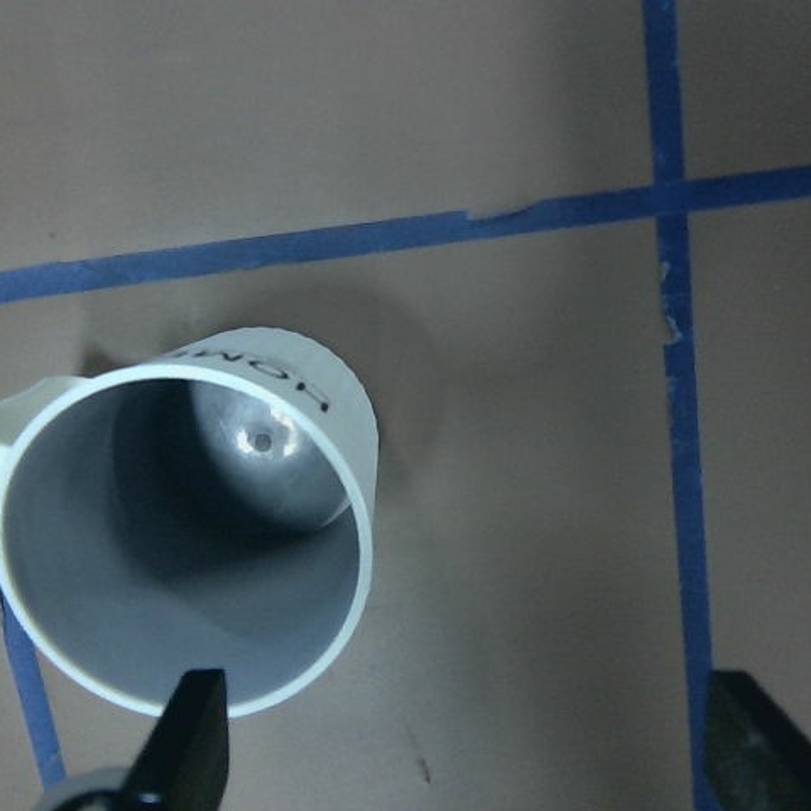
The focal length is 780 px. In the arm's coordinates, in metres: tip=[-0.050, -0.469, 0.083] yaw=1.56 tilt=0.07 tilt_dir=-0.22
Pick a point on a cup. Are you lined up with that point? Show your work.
Cup: at (176, 499)
Going straight down, the gripper lands at: (442, 518)
Offset right in the image ~ -0.089 m
Offset up in the image ~ 0.011 m
Image right, in the arm's axes = (cos(yaw), sin(yaw)) = (cos(1.56), sin(1.56)) = (0.011, 1.000)
Image up, in the arm's axes = (-sin(yaw), cos(yaw)) = (-1.000, 0.011)
Move = offset right * image right + offset up * image up = -0.089 * (0.011, 1.000) + 0.011 * (-1.000, 0.011) = (-0.012, -0.089) m
Target = tip + move = (-0.050, -0.469) + (-0.012, -0.089) = (-0.062, -0.558) m
Distance to move = sqrt((-0.012)**2 + (-0.089)**2) = 0.090 m
Lined up (within 0.02 m)? 0.090 >= 0.02, so no
